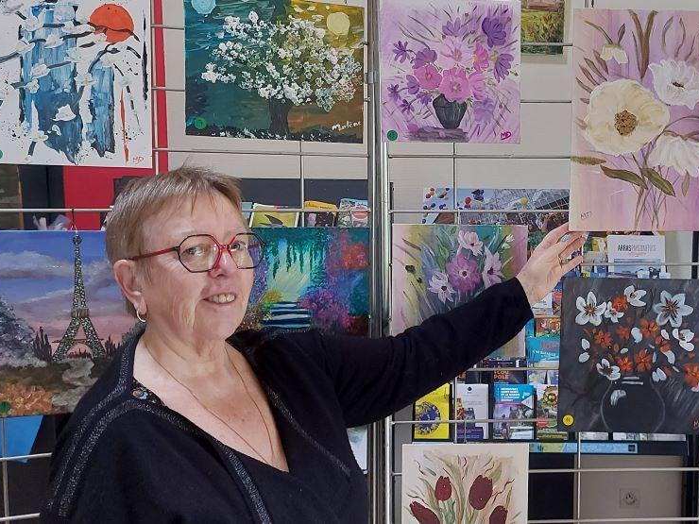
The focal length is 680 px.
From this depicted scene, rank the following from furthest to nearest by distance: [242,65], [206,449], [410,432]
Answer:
[410,432] > [242,65] > [206,449]

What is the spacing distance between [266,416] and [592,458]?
1432mm

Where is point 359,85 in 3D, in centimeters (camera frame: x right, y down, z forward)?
(2, -40, 153)

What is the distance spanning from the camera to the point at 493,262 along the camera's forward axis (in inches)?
62.0

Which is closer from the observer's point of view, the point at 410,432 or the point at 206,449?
the point at 206,449

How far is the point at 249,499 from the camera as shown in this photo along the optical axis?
115 centimetres

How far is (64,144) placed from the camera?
1474 mm

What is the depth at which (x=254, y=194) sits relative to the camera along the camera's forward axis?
227 cm

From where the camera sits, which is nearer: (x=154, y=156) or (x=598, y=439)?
(x=154, y=156)

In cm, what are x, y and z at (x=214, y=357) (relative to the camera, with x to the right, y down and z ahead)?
(-25, 18, 131)

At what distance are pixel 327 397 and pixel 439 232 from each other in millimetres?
466

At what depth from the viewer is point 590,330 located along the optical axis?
1.59m

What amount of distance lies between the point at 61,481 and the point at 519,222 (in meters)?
1.40

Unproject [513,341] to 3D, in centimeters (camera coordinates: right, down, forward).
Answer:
(40, 19, 162)

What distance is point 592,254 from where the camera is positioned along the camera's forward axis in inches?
83.8

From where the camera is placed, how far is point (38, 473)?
87.7 inches

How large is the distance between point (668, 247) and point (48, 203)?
82.0 inches

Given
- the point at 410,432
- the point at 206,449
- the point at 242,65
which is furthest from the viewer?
the point at 410,432

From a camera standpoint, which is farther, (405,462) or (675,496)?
(675,496)

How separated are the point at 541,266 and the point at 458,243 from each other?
20 centimetres

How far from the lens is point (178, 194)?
1.23 metres

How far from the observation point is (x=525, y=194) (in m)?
2.02

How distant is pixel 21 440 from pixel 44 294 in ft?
1.88
